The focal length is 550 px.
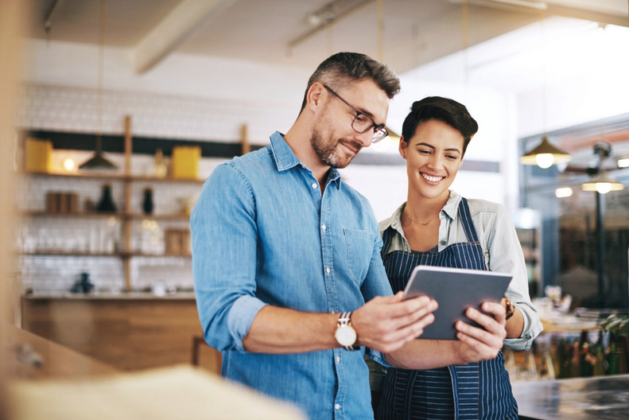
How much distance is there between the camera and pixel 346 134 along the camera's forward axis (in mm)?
1646

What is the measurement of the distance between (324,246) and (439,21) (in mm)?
5600

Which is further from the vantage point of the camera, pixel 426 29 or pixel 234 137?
pixel 234 137

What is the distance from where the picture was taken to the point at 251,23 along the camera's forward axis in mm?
6329

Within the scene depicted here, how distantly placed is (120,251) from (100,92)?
216 centimetres

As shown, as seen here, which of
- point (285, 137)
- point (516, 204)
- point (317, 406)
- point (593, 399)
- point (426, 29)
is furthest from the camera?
point (516, 204)

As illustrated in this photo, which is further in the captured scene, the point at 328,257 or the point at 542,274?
the point at 542,274

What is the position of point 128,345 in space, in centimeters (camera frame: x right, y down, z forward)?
(-204, 149, 603)

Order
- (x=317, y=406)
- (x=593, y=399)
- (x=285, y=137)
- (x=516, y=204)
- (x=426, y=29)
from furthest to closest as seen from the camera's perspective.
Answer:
(x=516, y=204)
(x=426, y=29)
(x=593, y=399)
(x=285, y=137)
(x=317, y=406)

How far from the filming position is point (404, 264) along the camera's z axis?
6.92ft

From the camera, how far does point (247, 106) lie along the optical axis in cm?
822

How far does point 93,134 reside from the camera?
24.5ft

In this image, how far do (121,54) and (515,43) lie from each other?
5.17 meters

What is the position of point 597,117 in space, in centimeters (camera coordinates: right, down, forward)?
(415, -136, 807)

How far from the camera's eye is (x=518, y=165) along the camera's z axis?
964 cm

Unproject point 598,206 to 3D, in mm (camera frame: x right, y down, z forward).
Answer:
(4311, -54, 8349)

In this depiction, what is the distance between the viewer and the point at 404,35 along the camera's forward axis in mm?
6909

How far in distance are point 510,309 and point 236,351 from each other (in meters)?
0.93

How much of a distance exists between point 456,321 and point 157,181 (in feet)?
22.2

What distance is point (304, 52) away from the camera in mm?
7442

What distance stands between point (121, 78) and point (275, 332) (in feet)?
22.8

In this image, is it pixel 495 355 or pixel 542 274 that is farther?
pixel 542 274

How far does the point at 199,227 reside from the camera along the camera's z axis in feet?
4.71
